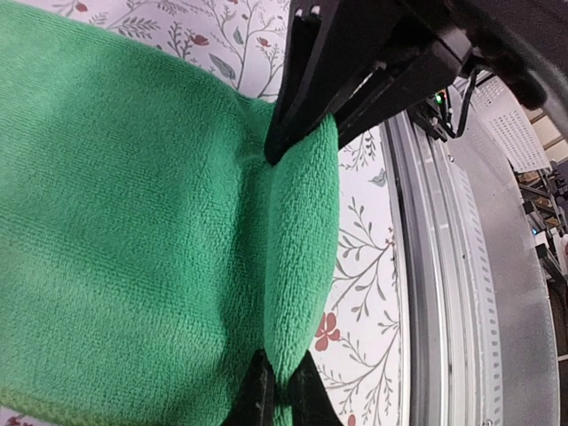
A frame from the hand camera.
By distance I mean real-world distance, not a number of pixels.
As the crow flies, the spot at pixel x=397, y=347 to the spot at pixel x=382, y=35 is 15.5 cm.
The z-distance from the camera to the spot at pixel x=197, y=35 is 16.7 cm.
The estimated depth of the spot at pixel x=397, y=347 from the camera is 15.1 cm.
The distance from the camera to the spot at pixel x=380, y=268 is 16.9 cm.
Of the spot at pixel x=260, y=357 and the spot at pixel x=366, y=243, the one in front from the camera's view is the spot at pixel x=260, y=357.
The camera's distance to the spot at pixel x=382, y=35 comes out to 8.0 cm.
